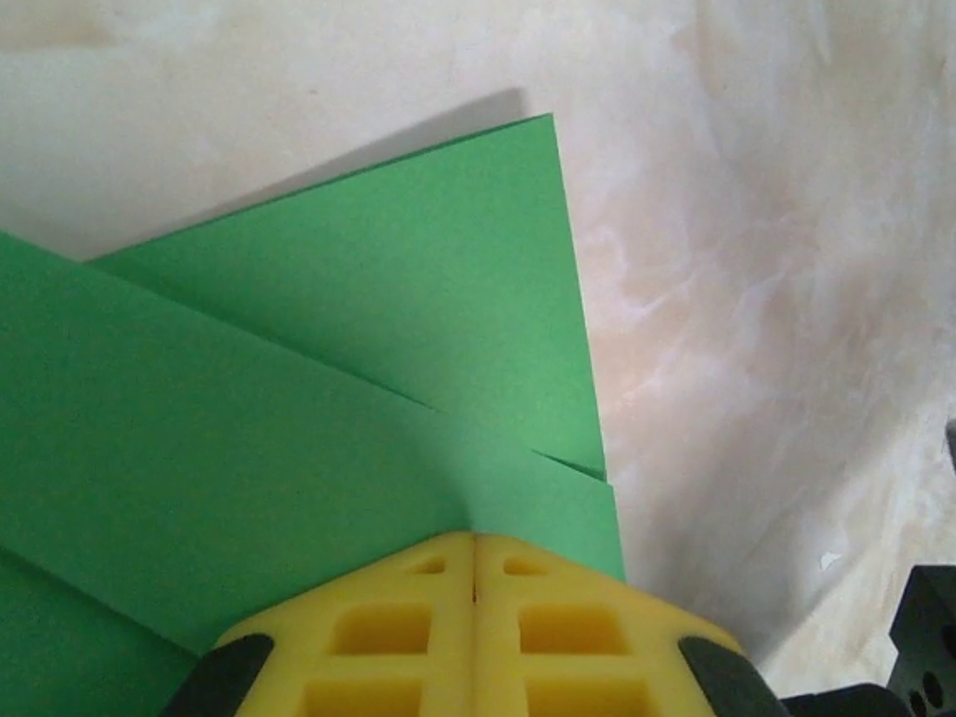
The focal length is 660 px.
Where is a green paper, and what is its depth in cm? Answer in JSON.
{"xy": [185, 468], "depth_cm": 6.3}
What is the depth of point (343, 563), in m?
0.075
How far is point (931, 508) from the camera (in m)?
0.268
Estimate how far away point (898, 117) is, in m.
0.182
